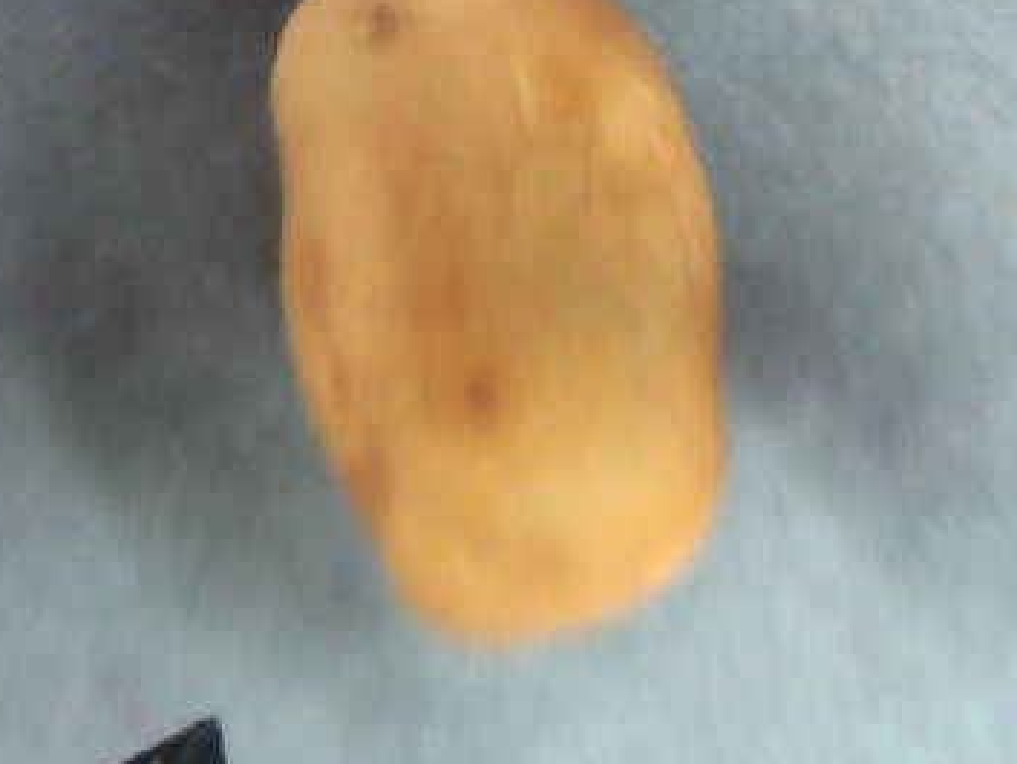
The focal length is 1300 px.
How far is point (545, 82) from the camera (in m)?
0.16
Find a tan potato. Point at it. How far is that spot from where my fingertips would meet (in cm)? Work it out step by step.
Where the fingertips would meet: pixel (669, 759), depth ≈ 13.3 cm
Tan potato: pixel (496, 206), depth ≈ 16.0 cm
Forward = object depth - fingertip depth = 16.0 - 13.3 = 2.7 cm
Right of the fingertips ≈ -2.1 cm
Down from the fingertips ≈ -6.2 cm
Total distance = sqrt(forward^2 + right^2 + down^2) = sqrt(2.7^2 + (-2.1)^2 + (-6.2)^2) = 7.1 cm
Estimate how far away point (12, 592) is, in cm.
20.6
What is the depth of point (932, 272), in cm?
21.3
